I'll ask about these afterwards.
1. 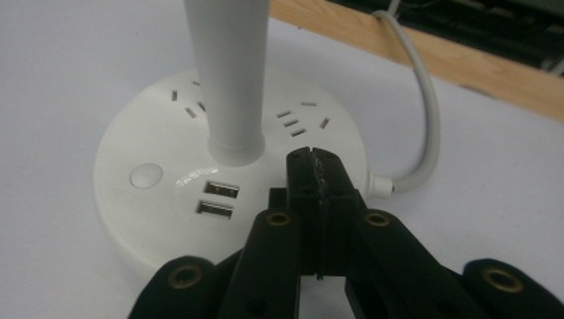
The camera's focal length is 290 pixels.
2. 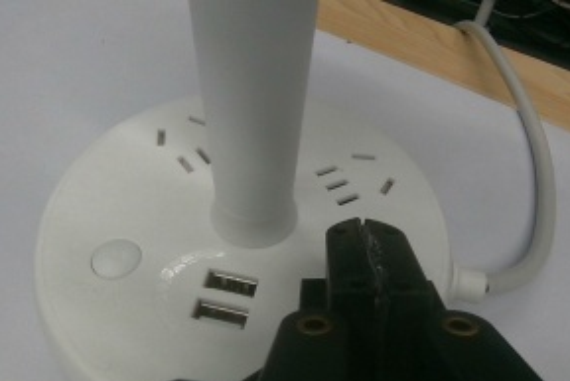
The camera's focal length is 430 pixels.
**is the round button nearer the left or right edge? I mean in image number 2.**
left

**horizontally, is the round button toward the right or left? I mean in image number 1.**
left

